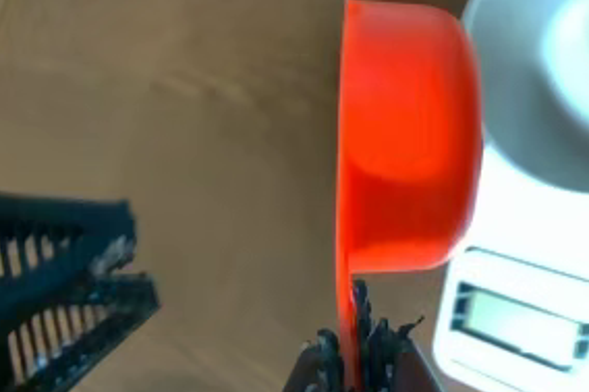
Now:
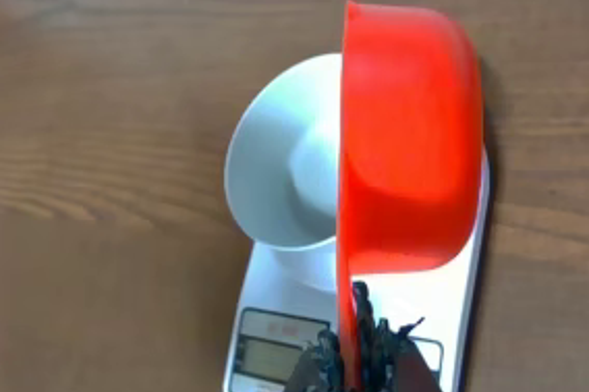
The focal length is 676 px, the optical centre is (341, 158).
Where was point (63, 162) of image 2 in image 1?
[212, 28]
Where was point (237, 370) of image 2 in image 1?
[457, 326]
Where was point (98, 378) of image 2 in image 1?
[268, 298]
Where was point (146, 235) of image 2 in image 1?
[320, 126]
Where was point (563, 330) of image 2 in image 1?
out of view
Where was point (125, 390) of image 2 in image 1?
[301, 319]
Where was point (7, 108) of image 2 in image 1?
out of view
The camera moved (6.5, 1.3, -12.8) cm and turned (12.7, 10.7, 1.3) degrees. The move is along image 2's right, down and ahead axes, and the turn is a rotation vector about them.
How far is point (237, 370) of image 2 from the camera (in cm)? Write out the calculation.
In image 1: (457, 326)
Lens distortion: small
With the camera's turn undone = (457, 326) rotated by (-12.7, -10.7, -1.3) degrees = (339, 492)
Disparity in y = 492 - 370 = 122 px
Pixels from centre = 492 - 158 = 334 px
Depth = (focal length × move down - pixels from centre × move ahead) / disparity = (676 × 1.3 - 334 × (-12.8)) / 122 = (878.8 - (-4275.2)) / 122 = 5154 / 122 = 42.2 cm
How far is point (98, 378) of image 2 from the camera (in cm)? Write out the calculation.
In image 1: (268, 298)
Lens distortion: small
With the camera's turn undone = (268, 298) rotated by (-12.7, -10.7, -1.3) degrees = (130, 478)
Disparity in y = 478 - 378 = 100 px
Pixels from centre = 478 - 158 = 320 px
Depth = (focal length × move down - pixels from centre × move ahead) / disparity = (676 × 1.3 - 320 × (-12.8)) / 100 = (878.8 - (-4096)) / 100 = 4974.8 / 100 = 49.7 cm
